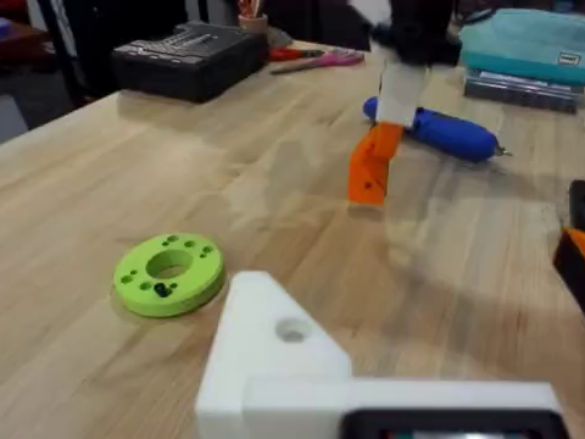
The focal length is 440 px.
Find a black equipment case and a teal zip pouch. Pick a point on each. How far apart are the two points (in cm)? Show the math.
Black equipment case: at (190, 55), depth ≈ 69.1 cm
Teal zip pouch: at (531, 43), depth ≈ 72.9 cm
Gap across the image ≈ 54.8 cm
Depth gap = 72.9 - 69.1 = 3.8 cm
Straight-line distance = √(gap across the image² + depth gap²) = √(54.8² + 3.8²) = 54.9 cm
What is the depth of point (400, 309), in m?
0.381
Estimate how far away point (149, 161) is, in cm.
55.3
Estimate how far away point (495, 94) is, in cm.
74.5
